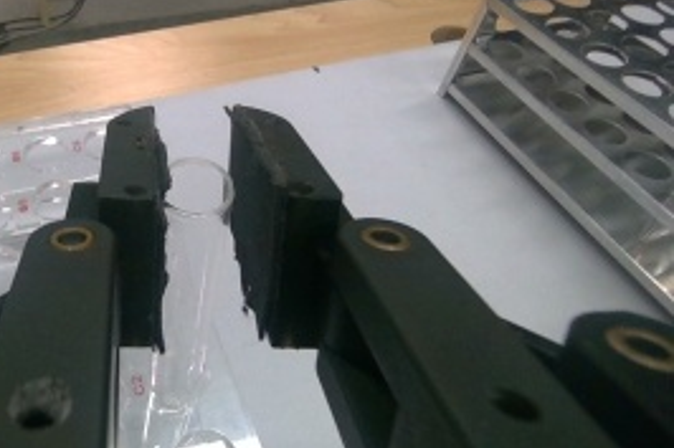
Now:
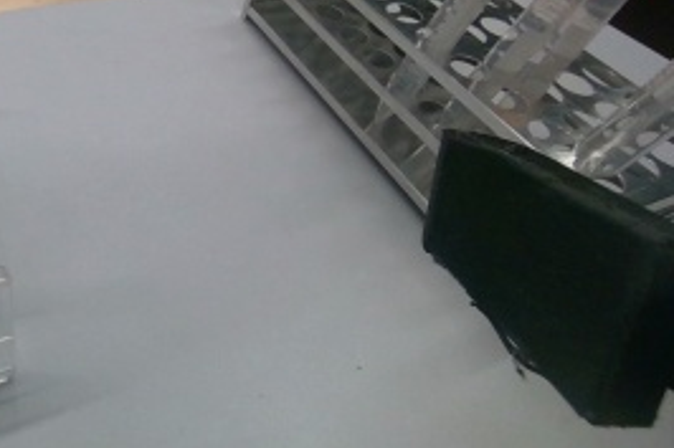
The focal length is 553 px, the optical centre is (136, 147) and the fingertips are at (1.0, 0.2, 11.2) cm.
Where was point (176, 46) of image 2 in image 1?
[368, 134]
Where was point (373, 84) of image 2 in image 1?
[643, 199]
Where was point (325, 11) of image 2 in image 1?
[564, 100]
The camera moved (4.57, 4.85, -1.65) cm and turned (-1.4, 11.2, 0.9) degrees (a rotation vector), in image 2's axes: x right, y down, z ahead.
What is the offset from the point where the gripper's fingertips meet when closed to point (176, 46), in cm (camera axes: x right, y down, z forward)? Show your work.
In image 1: (368, 134)
Lens distortion: small
Without the rotation = (368, 134) rotated by (1.4, -11.2, -0.9) degrees = (249, 119)
Shift in x = 249 − 176 = 73 px
Pixels from centre = 249 − 136 = 113 px
Depth = (focal length × move right − pixels from centre × move ahead) / shift = (553 × 4.57 − 113 × (-1.65)) / 73 = (2527.21 − (-186.45)) / 73 = 2713.66 / 73 = 37.2 cm
Right of the camera = (x − centre x) × depth / focal length = (176 − 136) × 37.2 / 553 = 2.7 cm
Down from the camera = (y − centre y) × depth / focal length = (46 − 147) × 37.2 / 553 = -6.8 cm
From the fingertips = (right, down, depth) − fingertips = (2.7, -6.8, 37.2) − (1.0, 0.2, 11.2) = (1.7, -7.0, 26.0) cm
Between the fingers? no
